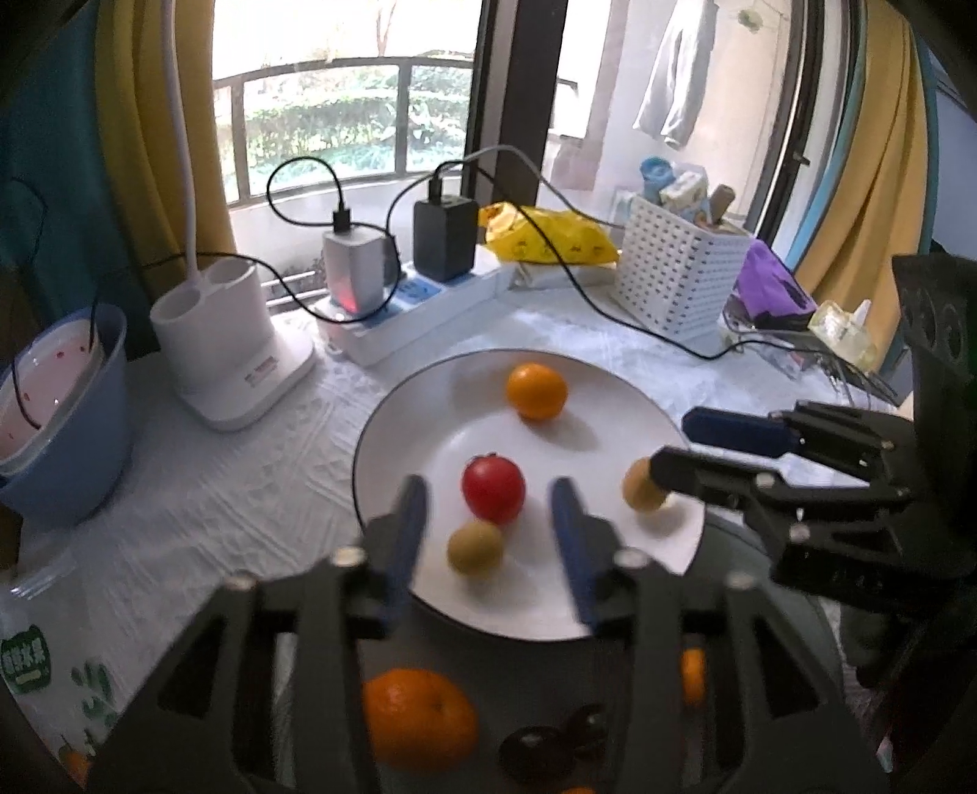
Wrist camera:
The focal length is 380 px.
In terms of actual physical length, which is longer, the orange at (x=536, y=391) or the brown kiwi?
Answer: the orange
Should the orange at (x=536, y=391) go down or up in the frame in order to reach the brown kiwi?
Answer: down
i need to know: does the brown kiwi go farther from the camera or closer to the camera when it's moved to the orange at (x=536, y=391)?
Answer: farther
